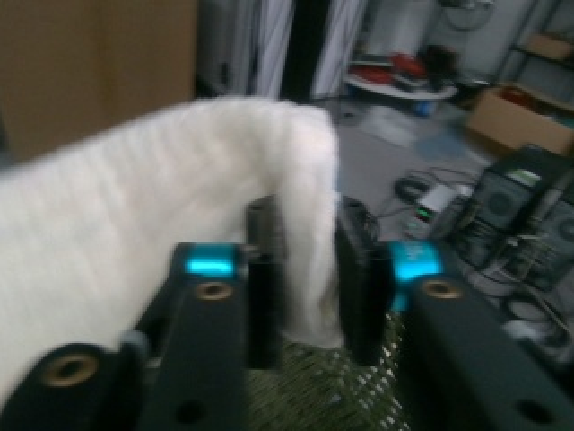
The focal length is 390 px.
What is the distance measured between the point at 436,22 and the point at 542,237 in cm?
216.8

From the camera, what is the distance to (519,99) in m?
2.306

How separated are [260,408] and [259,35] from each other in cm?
95.7

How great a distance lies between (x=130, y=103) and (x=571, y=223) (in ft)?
5.528

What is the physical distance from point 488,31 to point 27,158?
290.6 cm

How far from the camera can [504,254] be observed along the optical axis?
144.9cm

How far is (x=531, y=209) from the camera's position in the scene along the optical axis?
136.9 cm

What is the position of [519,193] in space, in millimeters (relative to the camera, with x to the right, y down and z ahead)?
(731, -71, 1278)

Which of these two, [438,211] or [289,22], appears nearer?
[289,22]

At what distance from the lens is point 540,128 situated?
2047 millimetres

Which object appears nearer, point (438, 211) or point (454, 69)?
point (438, 211)

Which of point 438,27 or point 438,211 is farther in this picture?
point 438,27

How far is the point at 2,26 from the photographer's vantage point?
3.958ft

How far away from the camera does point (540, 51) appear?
7.817ft

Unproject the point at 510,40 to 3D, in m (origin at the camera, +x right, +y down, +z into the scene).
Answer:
(1.475, -1.161, 2.669)

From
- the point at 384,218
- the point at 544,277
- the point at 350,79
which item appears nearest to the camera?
the point at 544,277

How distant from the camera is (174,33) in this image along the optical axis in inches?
60.95

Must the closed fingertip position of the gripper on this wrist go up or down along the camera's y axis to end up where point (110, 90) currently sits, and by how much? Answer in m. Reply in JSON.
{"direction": "up", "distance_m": 0.513}

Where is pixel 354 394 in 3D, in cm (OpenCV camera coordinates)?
(4.8, 13.0, 28.6)

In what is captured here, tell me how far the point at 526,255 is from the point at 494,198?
25.5 cm

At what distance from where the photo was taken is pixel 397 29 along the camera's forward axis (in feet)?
8.248

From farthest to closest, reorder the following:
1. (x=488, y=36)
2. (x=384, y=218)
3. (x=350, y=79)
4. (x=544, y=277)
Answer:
(x=488, y=36) > (x=350, y=79) > (x=384, y=218) > (x=544, y=277)

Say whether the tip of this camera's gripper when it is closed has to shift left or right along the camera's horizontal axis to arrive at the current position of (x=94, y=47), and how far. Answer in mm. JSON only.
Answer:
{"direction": "left", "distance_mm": 721}

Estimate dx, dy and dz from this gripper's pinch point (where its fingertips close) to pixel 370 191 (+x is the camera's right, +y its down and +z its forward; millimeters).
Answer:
(372, -116, 1685)

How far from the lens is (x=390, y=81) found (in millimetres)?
2516

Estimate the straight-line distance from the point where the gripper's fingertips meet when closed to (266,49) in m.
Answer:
1.038

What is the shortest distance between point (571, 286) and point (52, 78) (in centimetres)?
207.2
